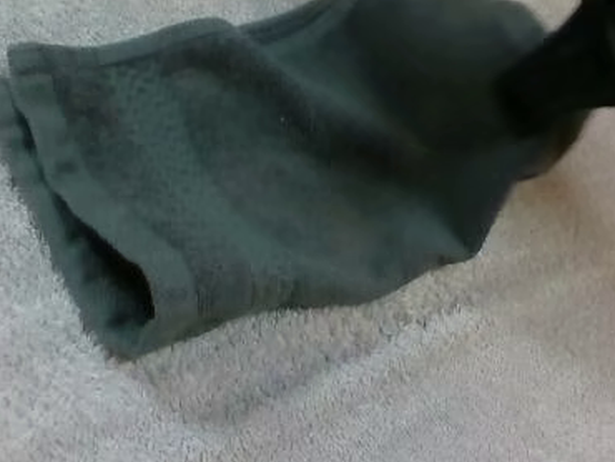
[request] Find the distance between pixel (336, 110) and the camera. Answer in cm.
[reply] Approx. 46.2 cm.
